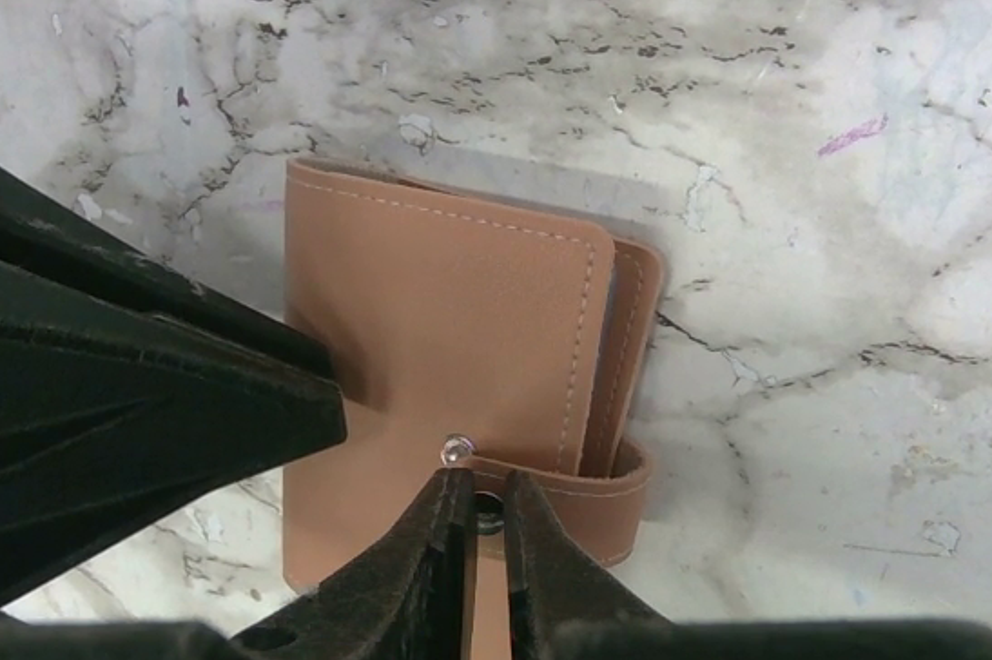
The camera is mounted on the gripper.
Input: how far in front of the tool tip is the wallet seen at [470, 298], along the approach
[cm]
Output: 2.7 cm.
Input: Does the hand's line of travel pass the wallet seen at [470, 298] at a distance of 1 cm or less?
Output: No.
